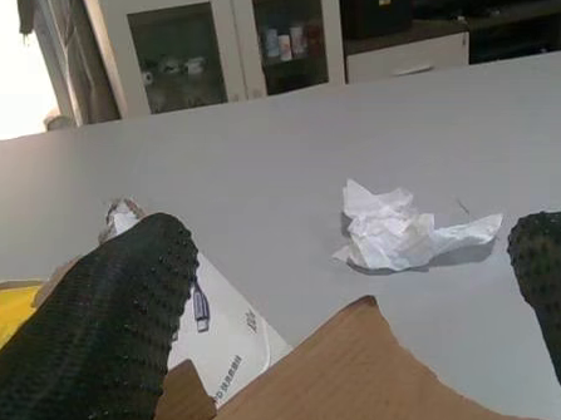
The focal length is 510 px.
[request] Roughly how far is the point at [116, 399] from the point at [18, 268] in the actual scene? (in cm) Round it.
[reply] About 36cm.
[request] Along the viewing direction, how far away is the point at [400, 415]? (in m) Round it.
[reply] That's 0.21m.
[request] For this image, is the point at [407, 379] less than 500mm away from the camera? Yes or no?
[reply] yes
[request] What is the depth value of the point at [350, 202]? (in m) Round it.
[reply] Somewhere near 0.36m.
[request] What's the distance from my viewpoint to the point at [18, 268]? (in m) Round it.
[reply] About 0.39m from the camera.
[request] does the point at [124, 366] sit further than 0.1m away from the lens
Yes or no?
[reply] no
